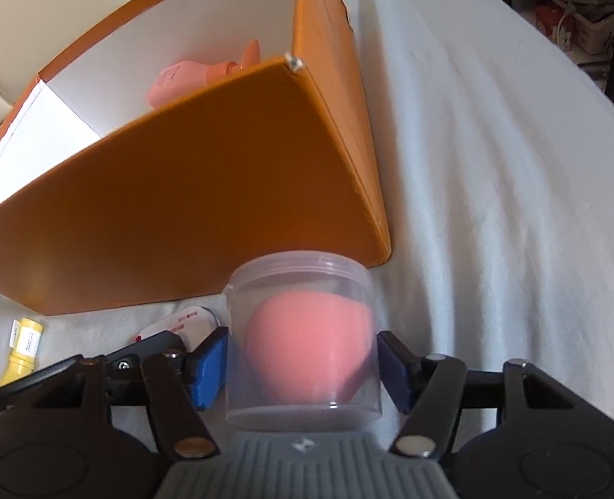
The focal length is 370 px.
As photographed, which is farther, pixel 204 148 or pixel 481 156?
pixel 481 156

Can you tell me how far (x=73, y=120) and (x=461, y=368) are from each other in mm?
419

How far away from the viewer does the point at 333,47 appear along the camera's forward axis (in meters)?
0.15

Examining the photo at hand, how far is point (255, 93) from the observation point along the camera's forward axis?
92 millimetres

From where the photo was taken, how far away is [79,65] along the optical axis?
285mm

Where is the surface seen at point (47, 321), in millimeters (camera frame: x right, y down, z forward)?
(-226, 63, 268)

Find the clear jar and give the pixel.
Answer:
(302, 342)

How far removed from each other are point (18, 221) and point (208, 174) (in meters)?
0.11

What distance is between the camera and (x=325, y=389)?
0.344 feet

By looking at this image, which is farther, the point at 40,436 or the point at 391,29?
the point at 391,29

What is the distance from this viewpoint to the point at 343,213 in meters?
0.14

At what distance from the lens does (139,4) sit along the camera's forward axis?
0.24 meters

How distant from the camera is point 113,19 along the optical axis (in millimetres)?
250

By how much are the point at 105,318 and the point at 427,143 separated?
24.4 cm

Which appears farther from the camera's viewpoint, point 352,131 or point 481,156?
point 481,156

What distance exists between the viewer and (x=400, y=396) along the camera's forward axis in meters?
0.10

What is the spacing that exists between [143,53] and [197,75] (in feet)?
0.23

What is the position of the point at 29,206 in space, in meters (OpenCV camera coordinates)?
(-0.119, -0.018, 0.130)
